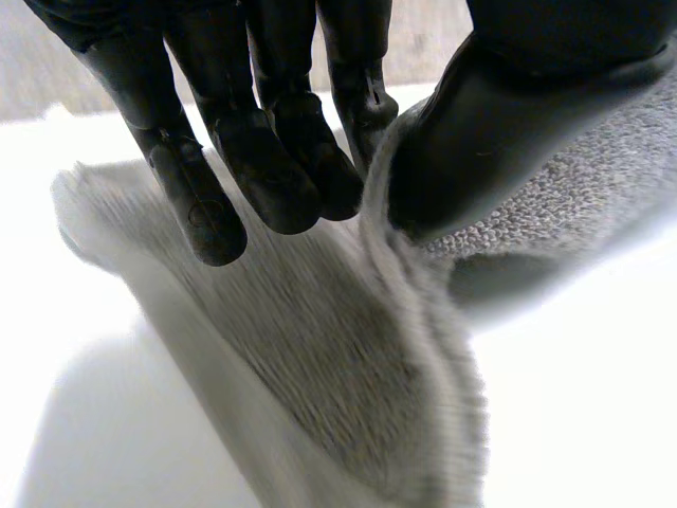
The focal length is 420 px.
<question>Find the difference in distance from the camera, point column 444, row 29 versus point column 14, row 156.</question>
<answer>12.6 inches.</answer>
<question>Find the difference in distance from the camera, point column 424, row 64 versus point column 52, row 40.</question>
<answer>9.1 inches.</answer>
<question>Find the difference in distance from the camera, point column 404, row 22 versus point column 85, row 78.</question>
<answer>5.8 inches.</answer>
